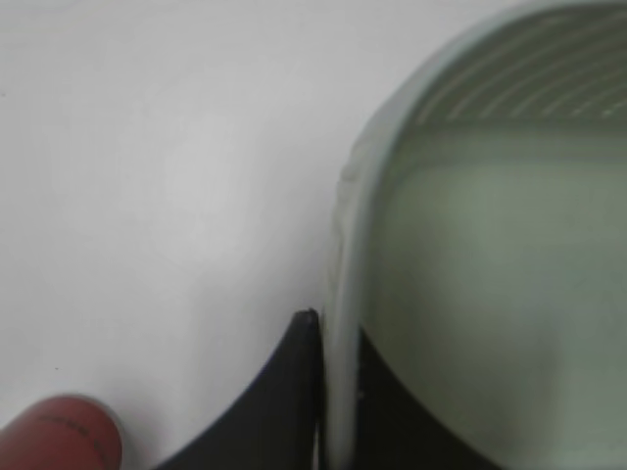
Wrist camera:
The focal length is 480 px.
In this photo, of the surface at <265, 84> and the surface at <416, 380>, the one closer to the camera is the surface at <416, 380>.
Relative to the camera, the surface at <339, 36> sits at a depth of 23.3 centimetres.
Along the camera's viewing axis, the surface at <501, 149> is 19.1 centimetres out.
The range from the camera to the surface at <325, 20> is 23.4 centimetres.
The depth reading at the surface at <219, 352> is 23.3 centimetres.
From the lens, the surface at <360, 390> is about 8.3 centimetres away.
